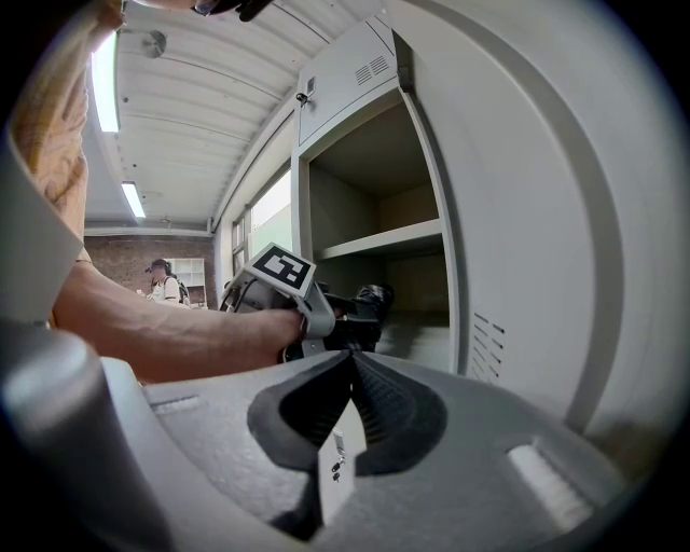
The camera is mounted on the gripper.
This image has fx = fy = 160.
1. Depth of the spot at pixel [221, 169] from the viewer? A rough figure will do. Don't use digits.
one hundred ninety-one centimetres
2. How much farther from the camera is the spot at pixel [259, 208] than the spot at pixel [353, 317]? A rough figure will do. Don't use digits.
two hundred seventeen centimetres
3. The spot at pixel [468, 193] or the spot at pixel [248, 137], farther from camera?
the spot at pixel [248, 137]
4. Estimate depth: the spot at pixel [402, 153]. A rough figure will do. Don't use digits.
thirty-three centimetres
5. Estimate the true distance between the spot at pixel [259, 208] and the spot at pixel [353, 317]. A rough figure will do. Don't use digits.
two hundred eighty-one centimetres
